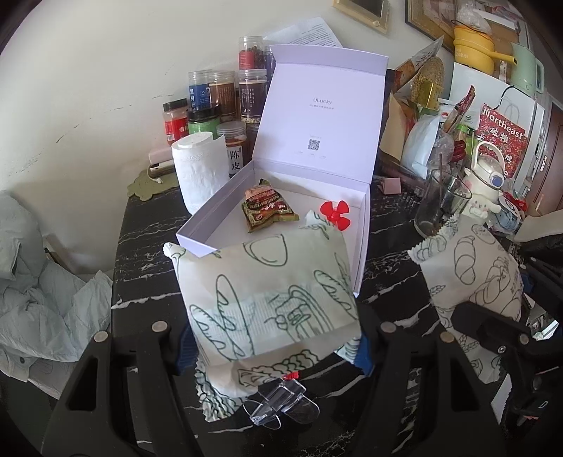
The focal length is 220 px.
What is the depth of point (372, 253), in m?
0.30
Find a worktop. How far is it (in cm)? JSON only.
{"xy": [394, 225], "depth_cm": 35.0}
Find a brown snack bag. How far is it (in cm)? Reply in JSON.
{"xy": [269, 209], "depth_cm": 32.3}
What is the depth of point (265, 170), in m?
0.40
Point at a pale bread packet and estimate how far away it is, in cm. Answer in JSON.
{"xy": [267, 299], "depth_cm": 7.1}
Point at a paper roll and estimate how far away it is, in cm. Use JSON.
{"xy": [201, 172], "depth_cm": 31.3}
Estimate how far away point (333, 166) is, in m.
0.36
